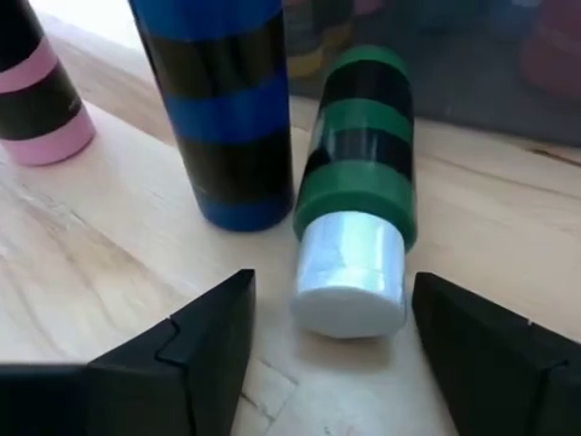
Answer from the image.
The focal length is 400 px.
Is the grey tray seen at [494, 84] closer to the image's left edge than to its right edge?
No.

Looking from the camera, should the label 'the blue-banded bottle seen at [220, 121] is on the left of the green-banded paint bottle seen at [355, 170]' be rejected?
No.

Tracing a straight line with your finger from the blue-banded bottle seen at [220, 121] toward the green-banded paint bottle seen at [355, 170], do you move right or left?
Right.

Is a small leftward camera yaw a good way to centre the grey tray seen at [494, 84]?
No.

